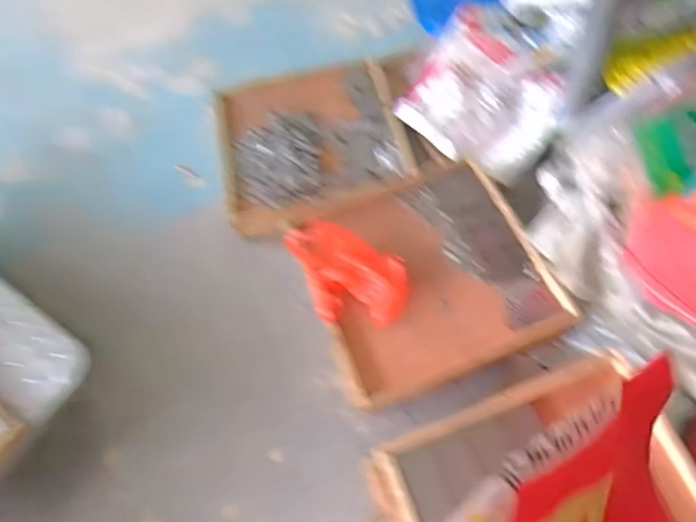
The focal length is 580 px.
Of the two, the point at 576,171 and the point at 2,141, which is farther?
the point at 2,141

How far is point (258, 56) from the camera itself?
1.620 metres

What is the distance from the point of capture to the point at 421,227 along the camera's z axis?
1109 mm

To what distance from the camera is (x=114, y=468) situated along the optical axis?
96.2 centimetres

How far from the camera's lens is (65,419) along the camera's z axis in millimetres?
929

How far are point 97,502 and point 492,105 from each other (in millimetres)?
1060

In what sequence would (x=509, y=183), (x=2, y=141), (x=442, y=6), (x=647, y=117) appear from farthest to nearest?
1. (x=442, y=6)
2. (x=2, y=141)
3. (x=509, y=183)
4. (x=647, y=117)

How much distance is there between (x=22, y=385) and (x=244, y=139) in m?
0.666

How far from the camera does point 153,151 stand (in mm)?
1332

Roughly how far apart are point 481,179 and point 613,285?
334 millimetres

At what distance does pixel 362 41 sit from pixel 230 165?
54.5cm

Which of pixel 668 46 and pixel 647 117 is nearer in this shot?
pixel 647 117

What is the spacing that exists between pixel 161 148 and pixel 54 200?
291mm

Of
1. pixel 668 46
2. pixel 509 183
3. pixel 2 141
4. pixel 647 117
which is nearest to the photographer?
pixel 647 117

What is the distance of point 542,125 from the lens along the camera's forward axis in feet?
3.969

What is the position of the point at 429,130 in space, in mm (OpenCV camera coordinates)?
(178, -285, 1256)

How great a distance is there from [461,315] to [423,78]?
1.867 ft

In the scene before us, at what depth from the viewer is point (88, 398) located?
3.123ft

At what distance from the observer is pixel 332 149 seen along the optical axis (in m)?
1.287

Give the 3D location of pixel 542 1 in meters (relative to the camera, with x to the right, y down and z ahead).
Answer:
(0.434, -0.580, 1.272)

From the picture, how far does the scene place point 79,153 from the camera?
49.73 inches

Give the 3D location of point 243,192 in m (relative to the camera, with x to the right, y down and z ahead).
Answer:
(-0.219, -0.143, 1.233)

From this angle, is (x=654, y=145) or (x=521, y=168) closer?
(x=654, y=145)
